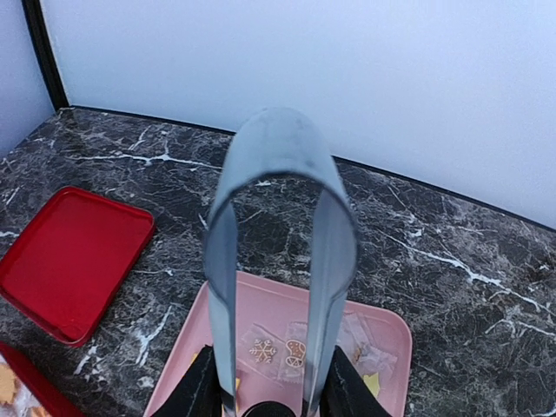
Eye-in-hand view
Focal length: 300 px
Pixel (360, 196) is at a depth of 40.2 centimeters.
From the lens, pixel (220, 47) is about 39.6 centimeters away.
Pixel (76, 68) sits 49.2 centimeters from the camera.
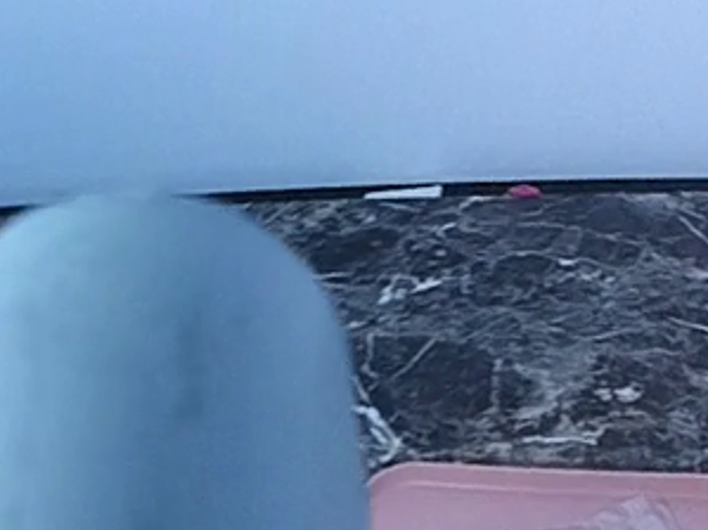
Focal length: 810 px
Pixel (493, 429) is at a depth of 46.0 centimeters.
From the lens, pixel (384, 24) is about 54.6 centimeters away.
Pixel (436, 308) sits 53.3 centimeters from the camera.
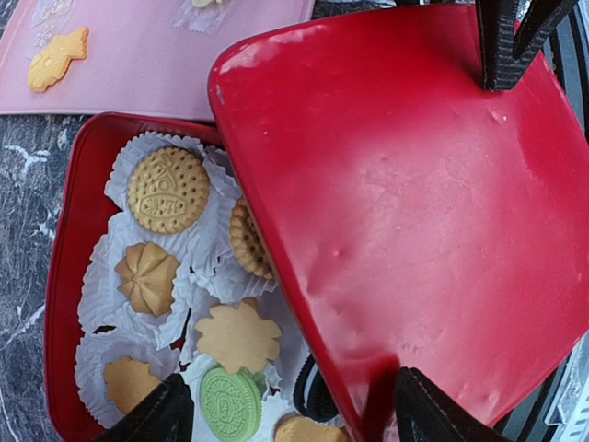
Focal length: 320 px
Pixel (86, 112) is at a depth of 16.7 centimeters.
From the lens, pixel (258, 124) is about 9.9 centimeters away.
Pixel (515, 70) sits 9.6 centimeters from the camera.
